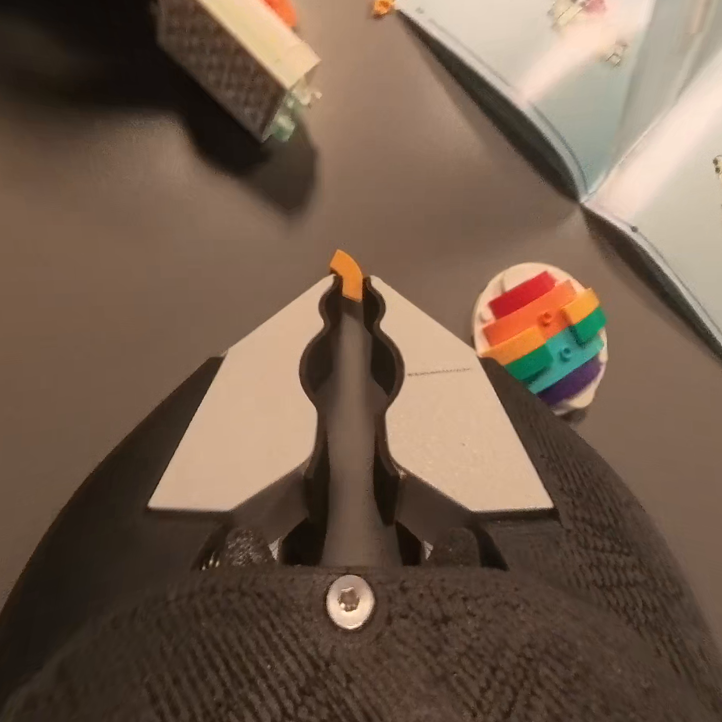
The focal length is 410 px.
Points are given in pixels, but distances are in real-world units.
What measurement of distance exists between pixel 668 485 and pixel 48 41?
0.30 m

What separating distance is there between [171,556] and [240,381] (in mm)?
36

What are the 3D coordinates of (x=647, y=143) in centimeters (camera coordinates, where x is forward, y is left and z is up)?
(19.9, -14.5, 11.1)

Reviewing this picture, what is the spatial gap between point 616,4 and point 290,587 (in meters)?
0.29

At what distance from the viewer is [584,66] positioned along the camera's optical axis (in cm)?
18.6

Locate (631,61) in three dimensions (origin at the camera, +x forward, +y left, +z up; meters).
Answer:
(0.194, -0.136, 0.152)

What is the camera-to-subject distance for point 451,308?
0.17 metres

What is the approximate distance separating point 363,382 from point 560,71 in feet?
0.57

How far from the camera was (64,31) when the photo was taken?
0.446 feet

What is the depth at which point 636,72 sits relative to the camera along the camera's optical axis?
0.14 meters

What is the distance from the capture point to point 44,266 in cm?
13.1

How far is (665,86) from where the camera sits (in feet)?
0.55

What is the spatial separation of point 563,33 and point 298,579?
0.25 meters

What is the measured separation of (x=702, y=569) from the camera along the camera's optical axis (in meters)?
0.19

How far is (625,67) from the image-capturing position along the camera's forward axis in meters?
0.19

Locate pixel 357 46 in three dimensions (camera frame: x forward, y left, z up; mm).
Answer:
(165, 2, 139)

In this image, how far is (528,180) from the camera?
18.3cm
